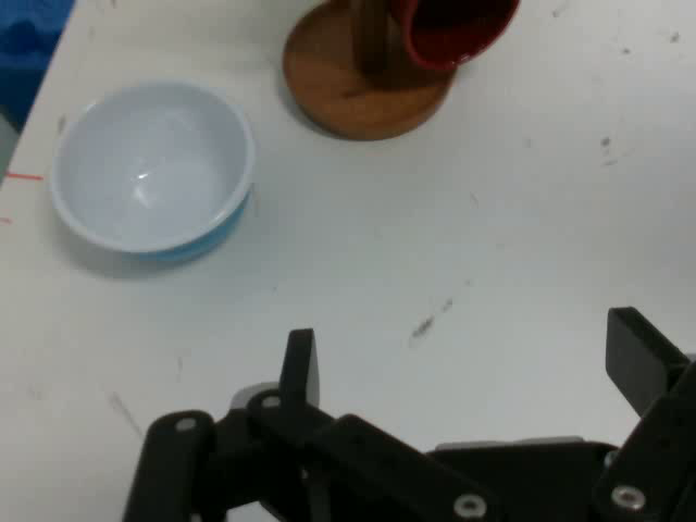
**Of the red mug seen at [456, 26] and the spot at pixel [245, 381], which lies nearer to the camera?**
The spot at pixel [245, 381]

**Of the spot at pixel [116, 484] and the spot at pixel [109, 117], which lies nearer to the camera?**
The spot at pixel [116, 484]

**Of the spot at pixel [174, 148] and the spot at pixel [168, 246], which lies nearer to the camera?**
The spot at pixel [168, 246]

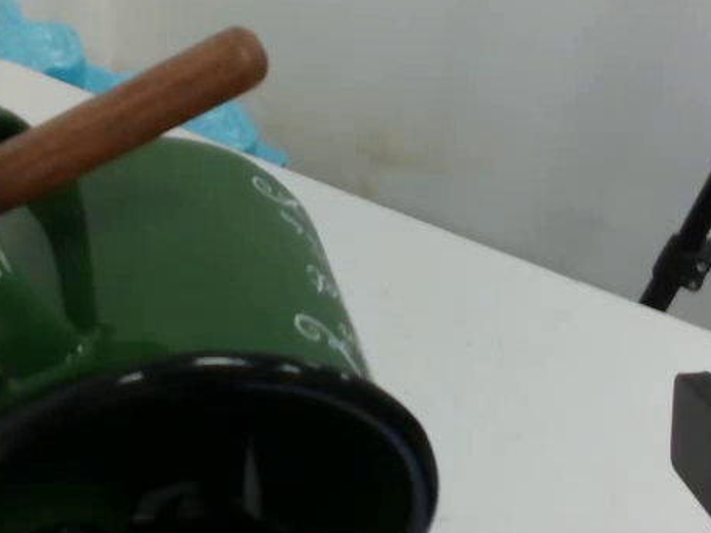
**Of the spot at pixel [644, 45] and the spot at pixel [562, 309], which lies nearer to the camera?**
The spot at pixel [562, 309]

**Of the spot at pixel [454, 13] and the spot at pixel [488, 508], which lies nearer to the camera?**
The spot at pixel [488, 508]

